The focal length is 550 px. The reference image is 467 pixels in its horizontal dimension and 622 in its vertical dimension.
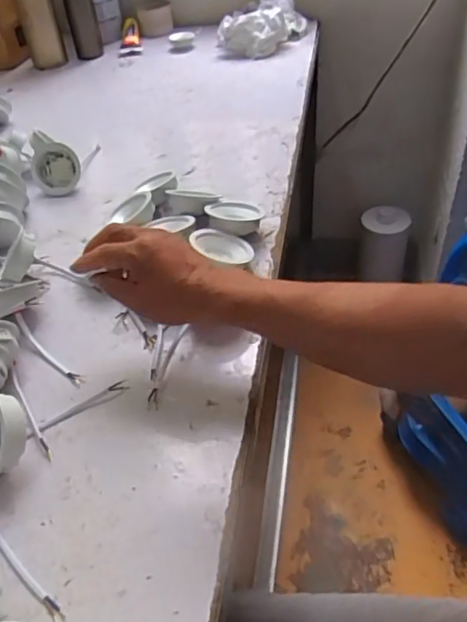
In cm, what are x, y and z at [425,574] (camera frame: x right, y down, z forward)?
(37.1, 51.0, 109.6)

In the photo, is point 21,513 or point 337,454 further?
point 337,454

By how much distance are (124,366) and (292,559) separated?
2.577 feet

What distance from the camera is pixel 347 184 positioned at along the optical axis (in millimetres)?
1577

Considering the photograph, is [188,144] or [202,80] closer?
[188,144]

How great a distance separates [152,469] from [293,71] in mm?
878

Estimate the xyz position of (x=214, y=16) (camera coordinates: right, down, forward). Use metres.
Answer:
(-0.048, -0.719, 1.349)

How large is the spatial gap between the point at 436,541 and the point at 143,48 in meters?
1.23

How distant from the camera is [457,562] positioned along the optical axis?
1102 mm

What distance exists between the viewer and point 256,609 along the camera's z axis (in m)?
0.60

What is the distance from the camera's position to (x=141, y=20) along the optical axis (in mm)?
1346

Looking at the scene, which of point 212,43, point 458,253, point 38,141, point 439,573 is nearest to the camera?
point 38,141

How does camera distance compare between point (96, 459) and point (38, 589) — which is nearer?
point (38, 589)

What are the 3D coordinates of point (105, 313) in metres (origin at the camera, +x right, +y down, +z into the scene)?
(-0.137, 0.003, 0.585)

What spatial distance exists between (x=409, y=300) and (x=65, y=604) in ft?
1.07

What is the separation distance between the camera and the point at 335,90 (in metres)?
1.39

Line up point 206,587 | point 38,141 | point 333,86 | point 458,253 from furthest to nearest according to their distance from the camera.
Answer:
point 333,86
point 458,253
point 38,141
point 206,587

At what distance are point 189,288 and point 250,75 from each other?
793 mm

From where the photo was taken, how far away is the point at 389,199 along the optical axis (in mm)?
1649

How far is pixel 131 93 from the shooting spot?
1.06 m

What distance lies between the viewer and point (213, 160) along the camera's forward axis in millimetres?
827

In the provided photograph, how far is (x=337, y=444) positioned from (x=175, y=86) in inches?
33.99

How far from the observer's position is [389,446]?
132.1cm
